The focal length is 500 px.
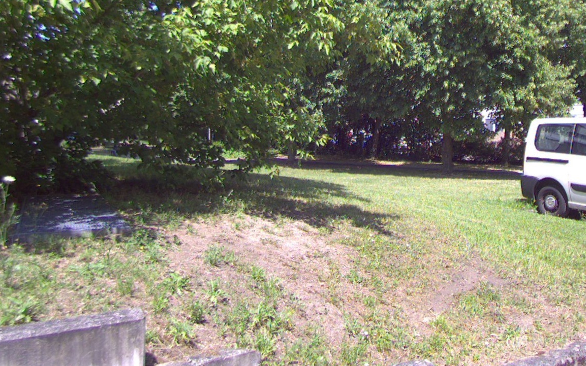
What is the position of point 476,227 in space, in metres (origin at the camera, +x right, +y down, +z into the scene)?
(2.45, 0.57, 6.53)

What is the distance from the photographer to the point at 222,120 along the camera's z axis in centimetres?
551

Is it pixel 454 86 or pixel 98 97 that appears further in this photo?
pixel 454 86

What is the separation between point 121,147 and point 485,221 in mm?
4859

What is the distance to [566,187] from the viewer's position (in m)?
9.00

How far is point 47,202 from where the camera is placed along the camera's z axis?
4871mm

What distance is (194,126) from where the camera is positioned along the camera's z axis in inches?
254

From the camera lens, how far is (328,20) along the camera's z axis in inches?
173

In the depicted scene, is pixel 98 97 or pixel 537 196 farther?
pixel 537 196

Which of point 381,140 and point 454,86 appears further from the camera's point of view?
point 381,140

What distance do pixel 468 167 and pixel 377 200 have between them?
14772 millimetres

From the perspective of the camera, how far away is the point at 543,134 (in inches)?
376

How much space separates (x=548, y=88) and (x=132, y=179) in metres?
14.0

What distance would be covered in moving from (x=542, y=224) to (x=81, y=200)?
6067mm

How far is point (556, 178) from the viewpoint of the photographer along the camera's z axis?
9169 mm

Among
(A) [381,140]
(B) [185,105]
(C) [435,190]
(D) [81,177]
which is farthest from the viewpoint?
(A) [381,140]

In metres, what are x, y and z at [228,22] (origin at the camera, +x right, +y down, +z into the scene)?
(-0.63, -1.52, 4.88)

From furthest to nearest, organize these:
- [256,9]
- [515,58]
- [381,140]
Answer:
[381,140], [515,58], [256,9]

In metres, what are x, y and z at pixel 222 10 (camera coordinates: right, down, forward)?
(-0.69, -1.63, 4.88)

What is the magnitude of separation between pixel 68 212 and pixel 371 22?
3113mm

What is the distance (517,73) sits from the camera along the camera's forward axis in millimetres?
16527

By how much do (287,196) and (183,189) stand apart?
1301 mm

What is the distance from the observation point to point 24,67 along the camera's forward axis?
4.27 m
